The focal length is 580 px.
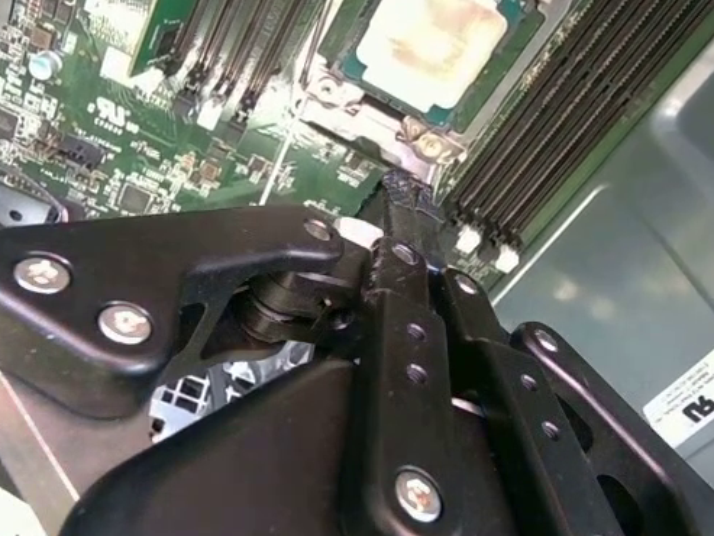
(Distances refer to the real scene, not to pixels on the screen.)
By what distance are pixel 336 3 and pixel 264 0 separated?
25 millimetres

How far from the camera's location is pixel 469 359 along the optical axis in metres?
0.103

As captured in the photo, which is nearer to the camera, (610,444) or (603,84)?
(610,444)

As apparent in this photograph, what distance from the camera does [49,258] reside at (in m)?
0.072

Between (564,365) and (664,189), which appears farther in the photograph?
(664,189)

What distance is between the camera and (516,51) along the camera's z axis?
20.8 cm

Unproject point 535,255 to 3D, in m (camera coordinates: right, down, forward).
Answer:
(0.079, -0.006, 0.255)

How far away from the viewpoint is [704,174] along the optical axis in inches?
7.42

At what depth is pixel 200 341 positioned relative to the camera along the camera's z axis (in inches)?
3.86

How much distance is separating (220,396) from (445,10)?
0.168 meters

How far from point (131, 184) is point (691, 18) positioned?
22.7 centimetres

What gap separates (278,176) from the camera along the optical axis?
0.241 m

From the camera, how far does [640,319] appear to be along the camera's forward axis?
18.7 cm

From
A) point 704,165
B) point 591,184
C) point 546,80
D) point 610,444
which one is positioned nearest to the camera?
point 610,444

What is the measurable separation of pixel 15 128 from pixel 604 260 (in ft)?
0.779

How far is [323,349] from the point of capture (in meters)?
0.109

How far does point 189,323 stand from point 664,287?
0.154m

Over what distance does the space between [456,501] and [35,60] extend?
0.727ft

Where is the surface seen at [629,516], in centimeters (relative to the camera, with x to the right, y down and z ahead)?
(4.6, 4.2, 9.7)

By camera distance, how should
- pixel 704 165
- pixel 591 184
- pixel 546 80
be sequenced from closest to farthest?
pixel 704 165
pixel 546 80
pixel 591 184

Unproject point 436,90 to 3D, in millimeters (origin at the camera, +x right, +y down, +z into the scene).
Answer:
(29, -66, 210)

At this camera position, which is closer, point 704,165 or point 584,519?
point 584,519

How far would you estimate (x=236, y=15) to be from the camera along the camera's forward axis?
0.657ft
